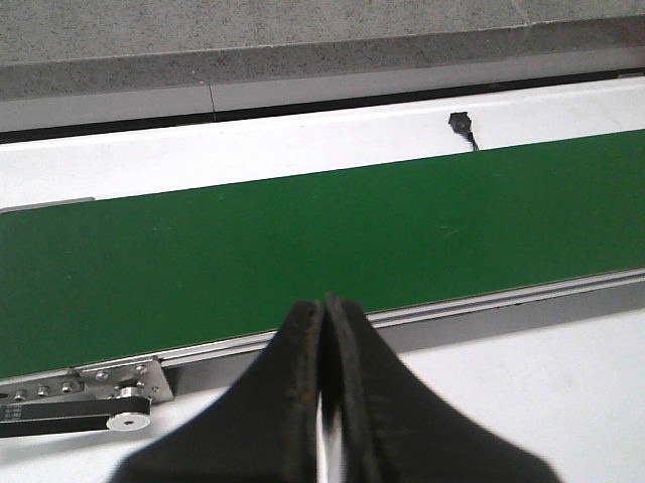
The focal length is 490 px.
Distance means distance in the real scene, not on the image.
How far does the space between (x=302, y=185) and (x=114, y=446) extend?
0.800 feet

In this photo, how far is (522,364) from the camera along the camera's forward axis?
401 mm

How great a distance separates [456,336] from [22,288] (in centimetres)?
33.6

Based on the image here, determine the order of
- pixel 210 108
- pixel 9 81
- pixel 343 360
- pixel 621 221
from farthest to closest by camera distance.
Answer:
pixel 210 108
pixel 9 81
pixel 621 221
pixel 343 360

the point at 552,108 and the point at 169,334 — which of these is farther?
the point at 552,108

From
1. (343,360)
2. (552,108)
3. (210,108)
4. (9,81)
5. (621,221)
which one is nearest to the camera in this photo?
(343,360)

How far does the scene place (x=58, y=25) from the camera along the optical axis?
54.7 centimetres

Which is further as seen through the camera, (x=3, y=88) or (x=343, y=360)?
(x=3, y=88)

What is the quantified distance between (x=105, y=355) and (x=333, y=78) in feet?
1.301

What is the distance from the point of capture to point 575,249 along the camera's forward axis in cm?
38.9

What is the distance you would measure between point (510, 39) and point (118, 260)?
0.489m

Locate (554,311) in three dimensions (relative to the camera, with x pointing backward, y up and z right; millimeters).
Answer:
(-429, -80, 200)

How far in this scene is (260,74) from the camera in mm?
554

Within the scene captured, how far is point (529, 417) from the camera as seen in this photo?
14.70 inches

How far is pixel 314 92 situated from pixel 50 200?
313 millimetres

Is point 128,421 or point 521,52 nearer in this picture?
point 128,421

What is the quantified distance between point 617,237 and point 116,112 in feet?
1.704

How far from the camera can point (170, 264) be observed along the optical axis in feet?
1.229

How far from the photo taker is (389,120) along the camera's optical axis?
60.5cm

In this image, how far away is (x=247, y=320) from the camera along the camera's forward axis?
0.345 meters

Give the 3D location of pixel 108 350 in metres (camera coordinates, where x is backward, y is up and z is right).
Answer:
(-0.327, -0.087, -0.141)

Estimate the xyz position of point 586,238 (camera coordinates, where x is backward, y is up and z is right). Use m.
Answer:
(-0.396, -0.016, 0.209)

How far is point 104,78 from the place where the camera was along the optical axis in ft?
1.724
